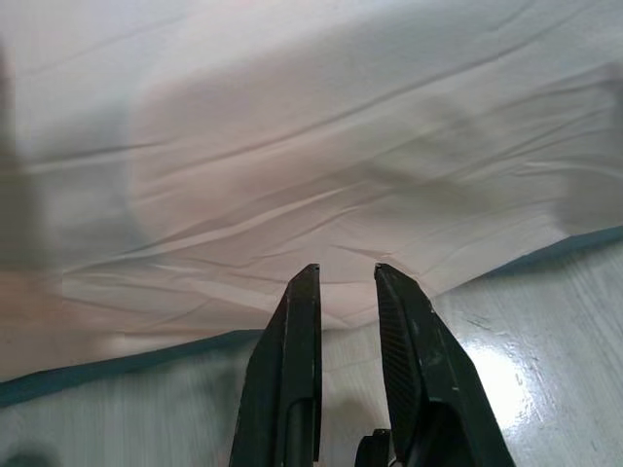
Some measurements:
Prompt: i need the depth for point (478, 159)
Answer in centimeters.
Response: About 13.9 centimeters

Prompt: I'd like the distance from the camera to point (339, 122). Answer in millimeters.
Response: About 114 millimeters

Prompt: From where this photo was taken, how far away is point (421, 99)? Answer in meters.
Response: About 0.113 meters

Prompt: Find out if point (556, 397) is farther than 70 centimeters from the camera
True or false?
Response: False

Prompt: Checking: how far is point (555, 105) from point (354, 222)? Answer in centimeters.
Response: About 8.7 centimeters

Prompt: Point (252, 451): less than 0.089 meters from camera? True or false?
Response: True

